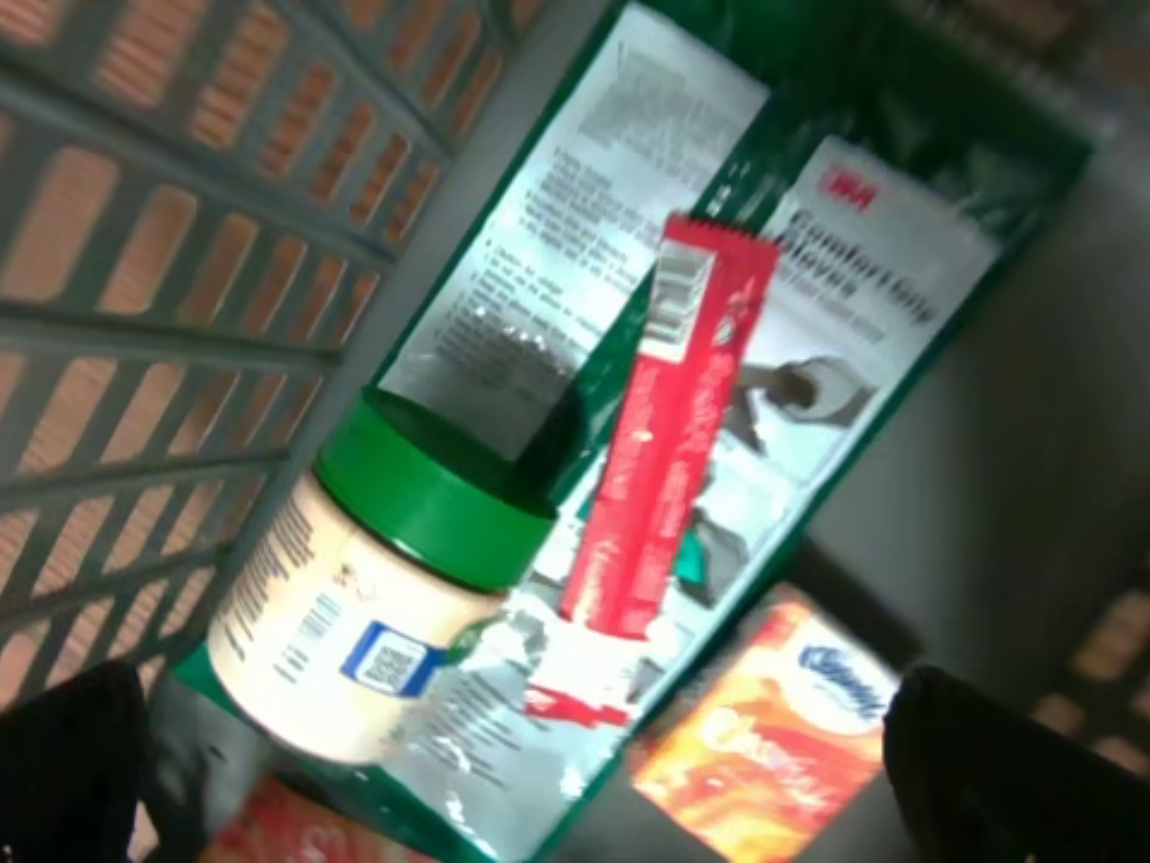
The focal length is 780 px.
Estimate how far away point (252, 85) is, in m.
0.142
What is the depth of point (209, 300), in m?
0.169
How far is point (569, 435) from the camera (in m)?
0.242
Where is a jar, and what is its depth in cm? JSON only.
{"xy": [410, 528], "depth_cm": 18.7}
